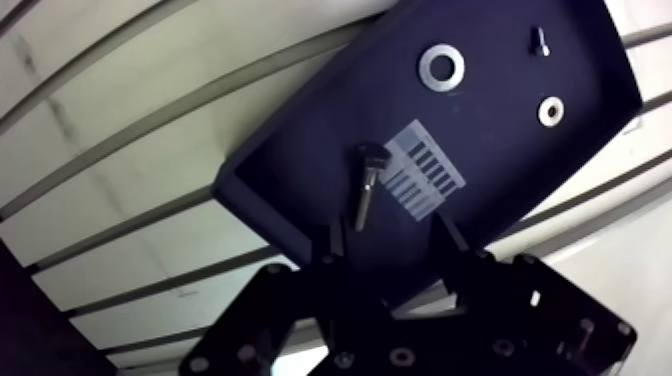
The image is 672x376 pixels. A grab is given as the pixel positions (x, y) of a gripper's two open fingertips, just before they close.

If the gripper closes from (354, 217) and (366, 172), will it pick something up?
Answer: No

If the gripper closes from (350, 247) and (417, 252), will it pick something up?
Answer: No

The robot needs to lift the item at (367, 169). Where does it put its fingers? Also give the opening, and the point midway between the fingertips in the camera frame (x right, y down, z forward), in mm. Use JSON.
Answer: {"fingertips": [[331, 176], [391, 193]], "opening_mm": 34, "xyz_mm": [21, -4, 201]}

